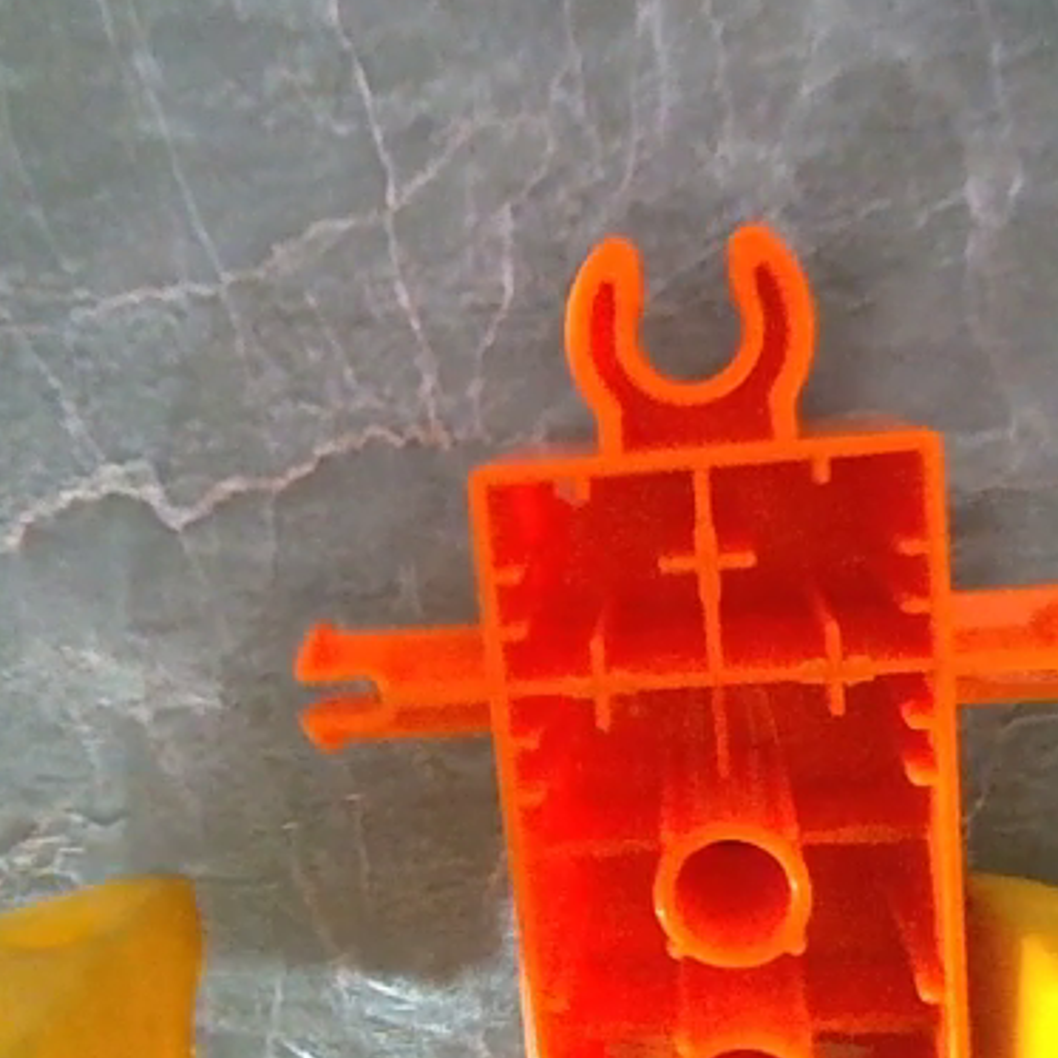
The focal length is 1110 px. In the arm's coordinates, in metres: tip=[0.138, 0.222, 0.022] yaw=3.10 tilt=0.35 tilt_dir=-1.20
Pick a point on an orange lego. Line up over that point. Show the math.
Orange lego: pixel (719, 665)
Spot straight below the gripper: (574, 929)
Error right in the image ≈ 0.012 m
Error up in the image ≈ 0.027 m
Image right, in the arm's axes = (cos(yaw), sin(yaw)) = (cos(3.10), sin(3.10)) = (-0.999, 0.042)
Image up, in the arm's axes = (-sin(yaw), cos(yaw)) = (-0.042, -0.999)
Move = error right * image right + error up * image up = 0.012 * (-0.999, 0.042) + 0.027 * (-0.042, -0.999) = (-0.013, -0.026) m
New position = tip + move = (0.138, 0.222) + (-0.013, -0.026) = (0.125, 0.196) m
Length of the move = sqrt((-0.013)^2 + (-0.026)^2) = 0.029 m
Lined up before moving (within 0.02 m)? 0.029 >= 0.02, so no
